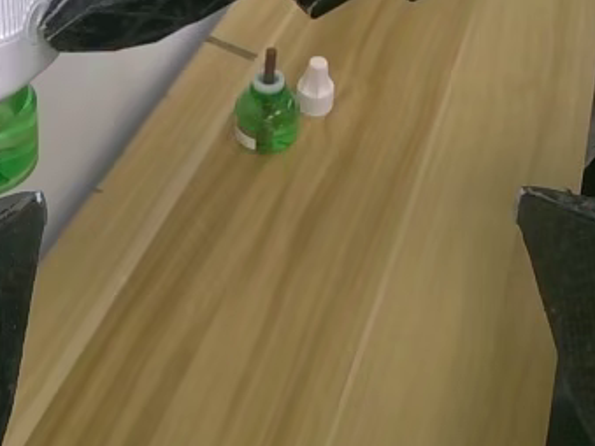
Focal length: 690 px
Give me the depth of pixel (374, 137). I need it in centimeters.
about 48.6 cm

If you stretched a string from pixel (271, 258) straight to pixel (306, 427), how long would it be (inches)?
about 4.0 in

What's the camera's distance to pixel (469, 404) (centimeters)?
about 37.7 cm

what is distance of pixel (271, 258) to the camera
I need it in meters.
about 0.422 m

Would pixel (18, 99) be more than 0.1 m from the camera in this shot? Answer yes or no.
yes

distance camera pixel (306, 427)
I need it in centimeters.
about 36.6 cm

